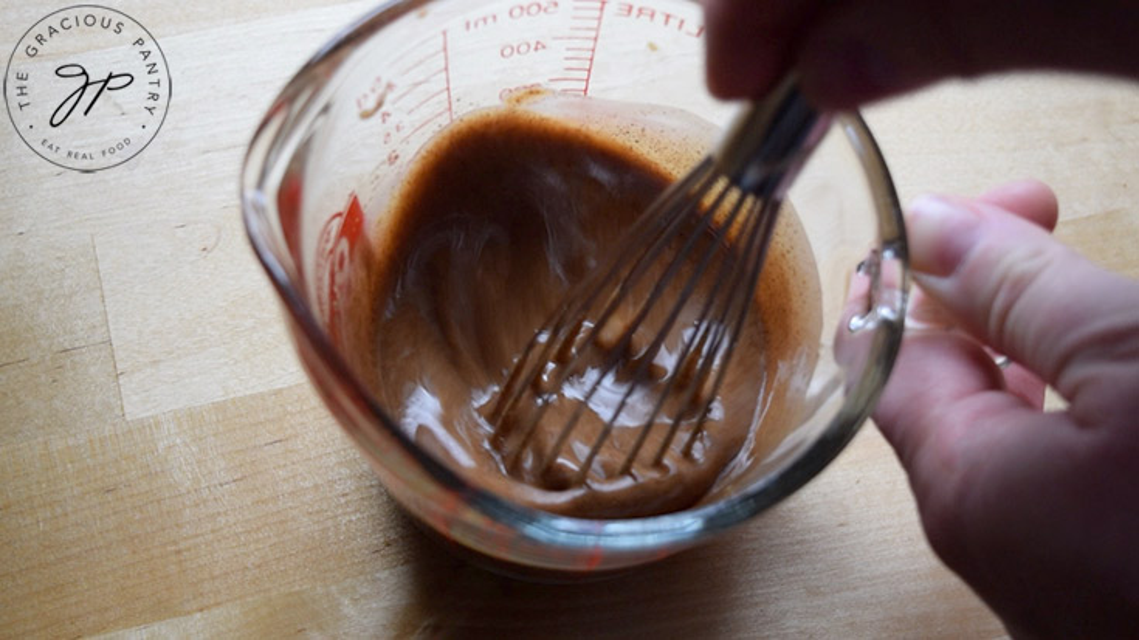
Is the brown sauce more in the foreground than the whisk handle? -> No
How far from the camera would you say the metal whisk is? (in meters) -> About 0.328 m.
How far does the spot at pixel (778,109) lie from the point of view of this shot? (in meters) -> Maybe 0.260 m.
